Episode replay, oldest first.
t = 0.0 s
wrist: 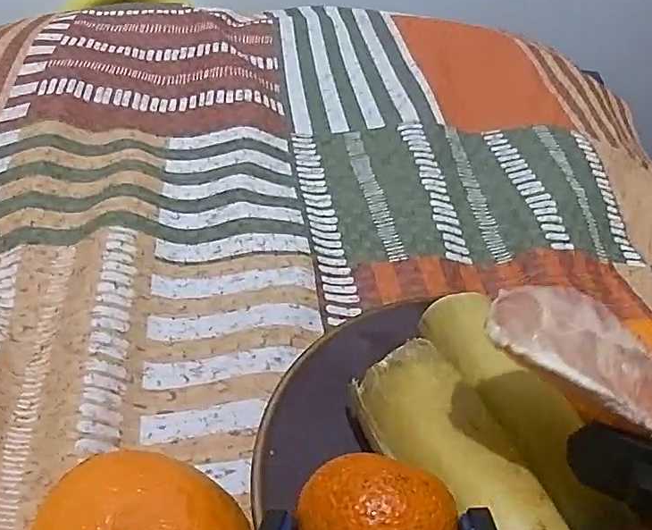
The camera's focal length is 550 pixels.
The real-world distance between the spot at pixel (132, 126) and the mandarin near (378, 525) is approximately 29 cm.
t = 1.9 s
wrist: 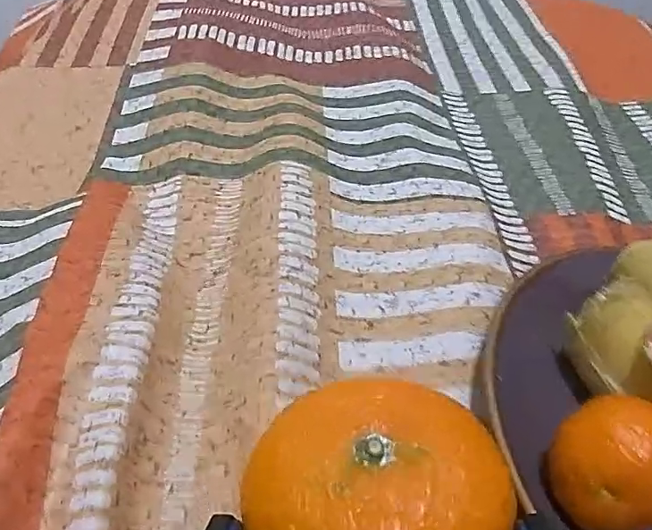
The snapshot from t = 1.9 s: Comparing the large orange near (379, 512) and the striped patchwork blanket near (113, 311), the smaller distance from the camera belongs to the large orange.
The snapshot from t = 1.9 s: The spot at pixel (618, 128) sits 32 cm from the camera.
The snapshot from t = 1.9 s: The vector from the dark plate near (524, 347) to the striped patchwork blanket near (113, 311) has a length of 13 cm.
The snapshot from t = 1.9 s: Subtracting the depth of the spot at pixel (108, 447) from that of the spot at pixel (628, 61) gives 23 cm.
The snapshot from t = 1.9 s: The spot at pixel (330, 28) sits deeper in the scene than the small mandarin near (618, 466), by 27 cm.
